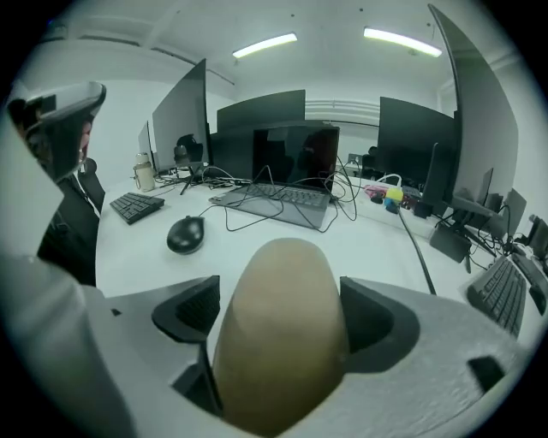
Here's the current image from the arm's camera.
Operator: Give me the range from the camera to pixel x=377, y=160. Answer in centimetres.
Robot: Roughly 50.0 centimetres.
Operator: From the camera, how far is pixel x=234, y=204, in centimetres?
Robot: Close to 33.0 centimetres.
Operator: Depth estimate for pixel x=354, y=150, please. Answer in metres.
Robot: Somewhere near 2.723 metres.
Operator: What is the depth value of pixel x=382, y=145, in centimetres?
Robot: I'd estimate 45.8 centimetres.
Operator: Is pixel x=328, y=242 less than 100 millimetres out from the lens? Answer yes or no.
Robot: no
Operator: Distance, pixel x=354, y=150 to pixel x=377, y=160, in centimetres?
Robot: About 301.1 centimetres apart.
